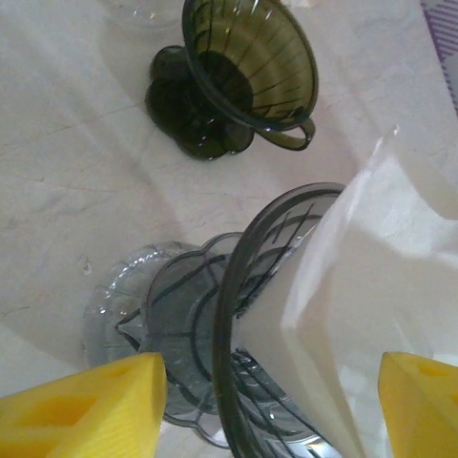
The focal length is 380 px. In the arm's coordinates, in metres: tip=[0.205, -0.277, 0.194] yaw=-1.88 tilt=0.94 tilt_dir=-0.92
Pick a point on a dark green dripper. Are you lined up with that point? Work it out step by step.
Dark green dripper: pixel (246, 75)
Spot straight below the gripper: (90, 349)
Gap right in the picture ~ 0.083 m
Gap up in the picture ~ 0.206 m
Picture right, in the arm's axes = (cos(yaw), sin(yaw)) = (cos(-1.88), sin(-1.88)) = (-0.304, -0.953)
Picture up, in the arm's axes = (-sin(yaw), cos(yaw)) = (0.953, -0.304)
Move = gap right * picture right + gap up * picture up = 0.083 * (-0.304, -0.953) + 0.206 * (0.953, -0.304) = (0.171, -0.142) m
Goal = tip + move = (0.205, -0.277) + (0.171, -0.142) = (0.376, -0.419) m
Distance to move = sqrt(0.171**2 + (-0.142)**2) = 0.222 m
Lined up (within 0.02 m)? 0.222 >= 0.02, so no
